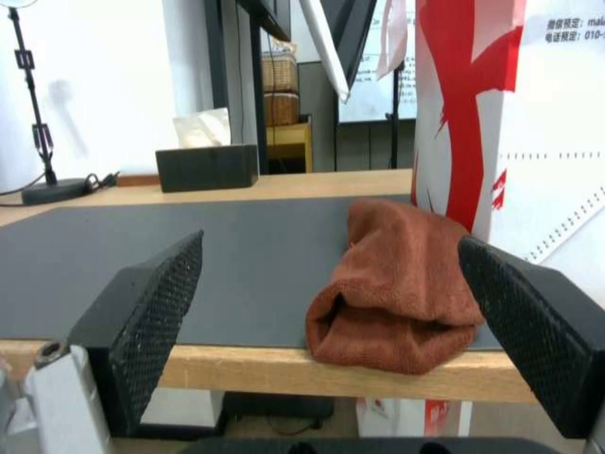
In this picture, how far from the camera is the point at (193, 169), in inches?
29.1in.
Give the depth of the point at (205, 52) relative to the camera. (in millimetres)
1083mm.
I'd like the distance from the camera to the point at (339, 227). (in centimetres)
43.4cm.
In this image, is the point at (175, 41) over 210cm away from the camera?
Nope.
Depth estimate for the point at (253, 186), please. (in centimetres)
75.3cm.
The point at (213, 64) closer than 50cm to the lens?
Nope.
